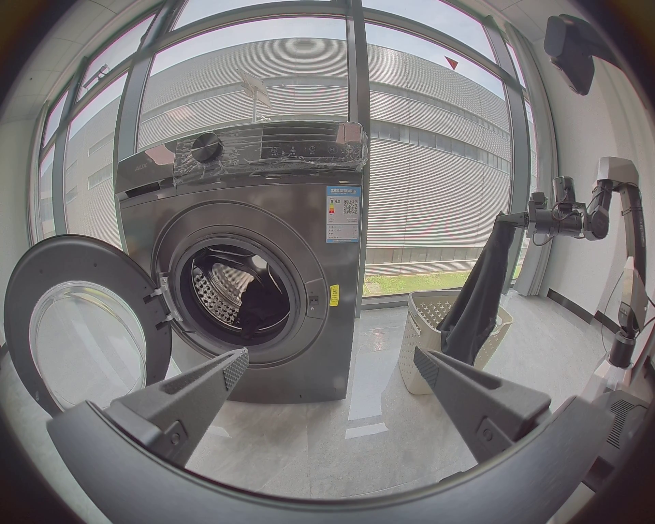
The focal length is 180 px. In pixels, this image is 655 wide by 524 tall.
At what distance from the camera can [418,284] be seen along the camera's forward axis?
46.97 inches

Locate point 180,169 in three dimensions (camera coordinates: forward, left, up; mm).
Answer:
(260, 284, 181)

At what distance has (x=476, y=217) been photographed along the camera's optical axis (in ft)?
3.474

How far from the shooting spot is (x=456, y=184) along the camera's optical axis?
37.81 inches

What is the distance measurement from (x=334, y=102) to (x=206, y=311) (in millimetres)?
1128

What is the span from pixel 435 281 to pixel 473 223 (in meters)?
0.533

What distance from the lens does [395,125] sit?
81.1 centimetres

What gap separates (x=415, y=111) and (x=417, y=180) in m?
0.438

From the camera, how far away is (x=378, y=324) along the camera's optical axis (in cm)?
99.2

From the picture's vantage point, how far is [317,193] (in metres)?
0.319

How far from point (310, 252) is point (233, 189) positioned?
0.635 ft

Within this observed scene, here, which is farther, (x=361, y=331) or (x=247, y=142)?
(x=361, y=331)

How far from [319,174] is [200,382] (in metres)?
0.328

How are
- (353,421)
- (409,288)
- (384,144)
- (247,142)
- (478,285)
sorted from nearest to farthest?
(247,142)
(478,285)
(353,421)
(384,144)
(409,288)

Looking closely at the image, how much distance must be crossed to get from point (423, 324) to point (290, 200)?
50.7 centimetres

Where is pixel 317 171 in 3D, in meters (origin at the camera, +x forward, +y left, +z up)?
(0.300, 0.017, 0.164)

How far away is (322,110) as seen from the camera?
30.38 inches

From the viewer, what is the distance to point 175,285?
1.159ft

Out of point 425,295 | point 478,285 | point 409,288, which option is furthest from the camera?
point 409,288

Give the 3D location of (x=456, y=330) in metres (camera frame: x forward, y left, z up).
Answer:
(0.388, -0.345, -0.184)

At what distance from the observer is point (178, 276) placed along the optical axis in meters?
0.346

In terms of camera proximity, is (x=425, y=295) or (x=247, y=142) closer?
(x=247, y=142)

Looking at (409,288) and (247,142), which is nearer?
(247,142)
